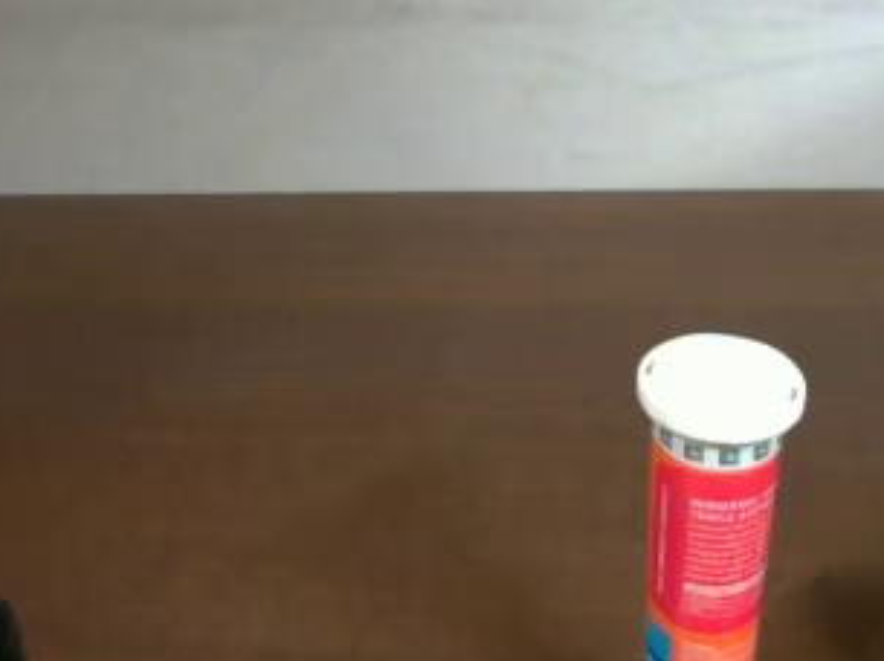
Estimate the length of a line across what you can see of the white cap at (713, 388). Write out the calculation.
Physical size ≈ 3.2 cm
Endpoints: (639, 388), (804, 388)
Apparent size = 804 − 639 = 165 px
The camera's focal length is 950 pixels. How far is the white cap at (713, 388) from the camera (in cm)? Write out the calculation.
Distance from the camera = focal length × physical size / apparent size = 950 × 3.2 / 165 = 18.4 cm
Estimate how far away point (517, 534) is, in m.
0.353
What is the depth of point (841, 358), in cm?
44.1
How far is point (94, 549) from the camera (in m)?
0.363
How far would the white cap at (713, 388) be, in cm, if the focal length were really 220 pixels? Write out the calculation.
Distance from the camera = focal length × physical size / apparent size = 220 × 3.2 / 165 = 4.3 cm
